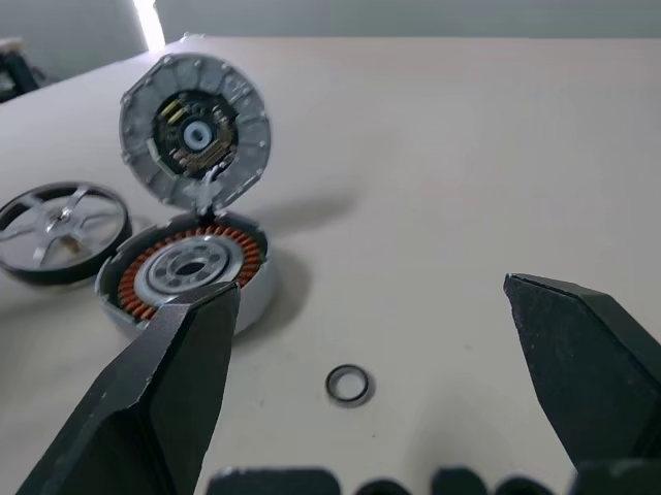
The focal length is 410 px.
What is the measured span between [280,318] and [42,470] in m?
0.167

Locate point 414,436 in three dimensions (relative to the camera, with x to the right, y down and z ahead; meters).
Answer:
(0.035, 0.075, 0.159)

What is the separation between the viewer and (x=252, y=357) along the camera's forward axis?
0.653 ft

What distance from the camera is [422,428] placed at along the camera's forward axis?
16.1cm

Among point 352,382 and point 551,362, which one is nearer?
point 551,362

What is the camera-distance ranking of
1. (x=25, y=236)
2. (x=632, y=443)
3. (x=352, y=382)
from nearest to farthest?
1. (x=632, y=443)
2. (x=352, y=382)
3. (x=25, y=236)

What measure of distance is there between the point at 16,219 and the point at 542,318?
0.316 m

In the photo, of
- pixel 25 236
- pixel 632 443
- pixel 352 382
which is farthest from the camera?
pixel 25 236

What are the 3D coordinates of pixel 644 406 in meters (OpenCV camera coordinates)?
(0.050, 0.025, 0.063)

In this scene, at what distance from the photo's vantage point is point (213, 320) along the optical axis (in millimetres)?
85

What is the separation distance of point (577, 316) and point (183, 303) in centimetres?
7.5

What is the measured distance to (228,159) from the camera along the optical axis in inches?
9.59

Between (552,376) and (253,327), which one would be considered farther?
(253,327)

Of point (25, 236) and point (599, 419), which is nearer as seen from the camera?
point (599, 419)

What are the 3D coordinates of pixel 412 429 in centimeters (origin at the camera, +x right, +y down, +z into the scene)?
(3.5, 7.3, 16.2)

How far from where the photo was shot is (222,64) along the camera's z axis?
227 mm

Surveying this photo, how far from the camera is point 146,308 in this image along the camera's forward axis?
0.203 metres

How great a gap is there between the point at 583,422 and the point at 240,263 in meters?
0.173

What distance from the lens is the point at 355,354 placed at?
19.6 cm

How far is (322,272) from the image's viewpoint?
0.244 metres

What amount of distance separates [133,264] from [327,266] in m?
0.111

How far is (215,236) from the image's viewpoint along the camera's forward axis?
0.785ft

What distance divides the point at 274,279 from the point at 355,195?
4.38 inches
